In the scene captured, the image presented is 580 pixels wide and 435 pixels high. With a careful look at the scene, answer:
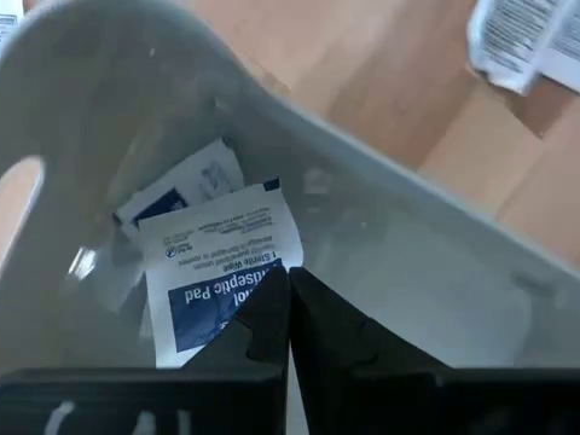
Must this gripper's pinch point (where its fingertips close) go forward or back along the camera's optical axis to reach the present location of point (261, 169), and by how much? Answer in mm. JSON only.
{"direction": "forward", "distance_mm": 39}

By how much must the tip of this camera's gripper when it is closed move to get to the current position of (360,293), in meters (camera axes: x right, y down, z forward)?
(0.029, 0.011, 0.056)

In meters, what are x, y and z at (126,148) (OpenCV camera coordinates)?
(-0.060, -0.025, 0.138)

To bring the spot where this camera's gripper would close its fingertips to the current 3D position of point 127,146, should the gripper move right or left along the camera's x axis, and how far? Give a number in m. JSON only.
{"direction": "left", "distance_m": 0.060}

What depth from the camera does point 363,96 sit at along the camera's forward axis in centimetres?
15.2

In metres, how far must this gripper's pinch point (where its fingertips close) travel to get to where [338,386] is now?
0.048

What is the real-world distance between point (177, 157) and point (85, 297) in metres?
0.067

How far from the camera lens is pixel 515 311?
175mm

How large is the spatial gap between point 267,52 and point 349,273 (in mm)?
92

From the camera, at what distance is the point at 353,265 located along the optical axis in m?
0.163

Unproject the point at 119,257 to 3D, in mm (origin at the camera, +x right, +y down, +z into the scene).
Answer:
(-66, 16, 146)

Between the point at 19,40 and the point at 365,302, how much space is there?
0.495 feet

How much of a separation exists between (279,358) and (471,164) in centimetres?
13.3

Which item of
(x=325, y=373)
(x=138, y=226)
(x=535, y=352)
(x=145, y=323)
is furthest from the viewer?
(x=535, y=352)

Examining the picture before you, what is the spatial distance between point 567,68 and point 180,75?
5.81 inches

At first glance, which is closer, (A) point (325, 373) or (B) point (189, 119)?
(A) point (325, 373)

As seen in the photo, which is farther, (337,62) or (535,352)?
(535,352)

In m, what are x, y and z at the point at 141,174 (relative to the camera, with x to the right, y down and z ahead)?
(-0.055, -0.016, 0.141)

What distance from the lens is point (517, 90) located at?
0.522 feet

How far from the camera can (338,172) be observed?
154mm

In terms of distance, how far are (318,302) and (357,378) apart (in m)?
0.027

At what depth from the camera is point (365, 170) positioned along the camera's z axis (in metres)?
0.154

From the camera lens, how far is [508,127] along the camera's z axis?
0.531 ft

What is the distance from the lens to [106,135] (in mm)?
134

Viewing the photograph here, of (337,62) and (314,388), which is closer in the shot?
(314,388)

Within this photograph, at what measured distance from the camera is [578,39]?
159 mm

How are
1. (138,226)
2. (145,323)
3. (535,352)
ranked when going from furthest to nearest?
(535,352)
(145,323)
(138,226)
